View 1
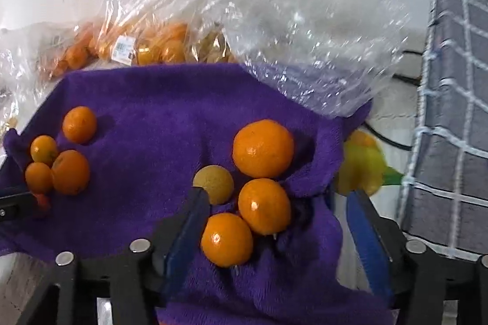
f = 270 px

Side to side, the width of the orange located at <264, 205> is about 3.2 cm.
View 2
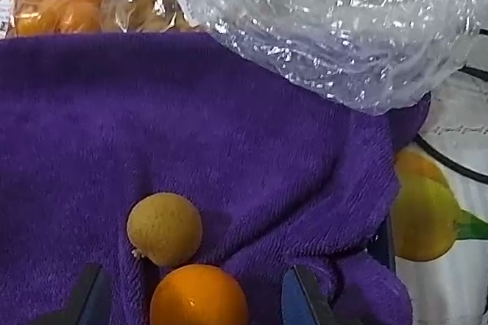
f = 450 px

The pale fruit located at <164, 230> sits 15.9 cm from the camera.
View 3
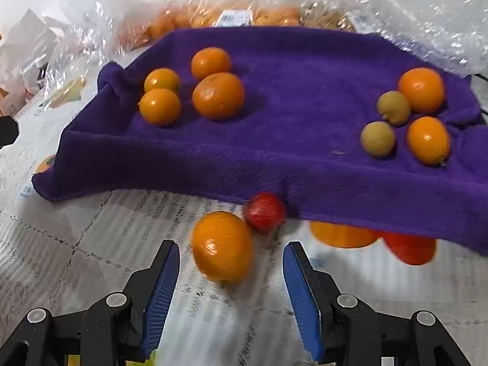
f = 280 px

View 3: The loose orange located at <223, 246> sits 12.2 cm from the camera.
